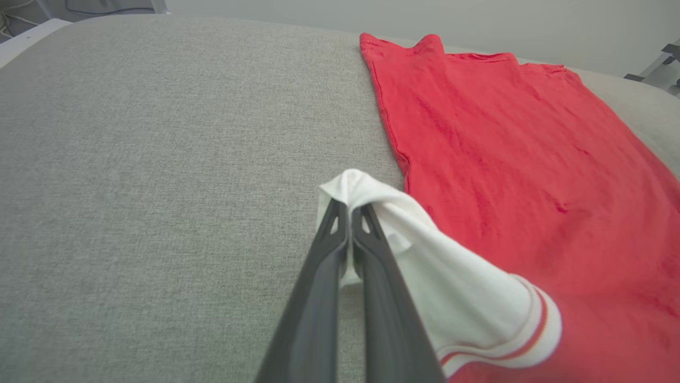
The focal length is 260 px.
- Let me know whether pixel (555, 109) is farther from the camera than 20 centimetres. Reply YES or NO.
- YES.
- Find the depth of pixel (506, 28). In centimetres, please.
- I'd say 55.0 centimetres.
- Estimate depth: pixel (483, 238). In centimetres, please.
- 18.2 centimetres.
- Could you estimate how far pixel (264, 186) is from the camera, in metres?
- It's about 0.185 metres away.
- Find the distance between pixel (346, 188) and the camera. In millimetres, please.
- Approximately 98 millimetres.
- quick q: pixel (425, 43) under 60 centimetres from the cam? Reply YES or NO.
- YES.
